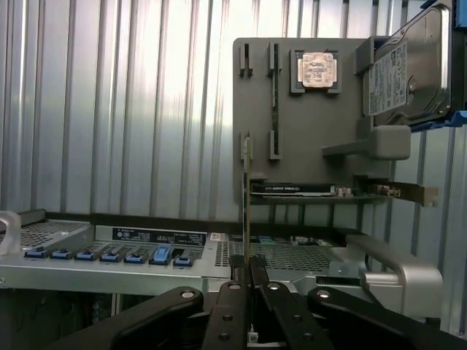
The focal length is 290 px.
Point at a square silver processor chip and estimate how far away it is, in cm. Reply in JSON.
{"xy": [318, 65], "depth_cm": 35.9}
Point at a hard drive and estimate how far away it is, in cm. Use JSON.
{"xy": [407, 80], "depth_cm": 27.5}
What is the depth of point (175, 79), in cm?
37.7
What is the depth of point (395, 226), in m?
0.389
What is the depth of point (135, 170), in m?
0.378
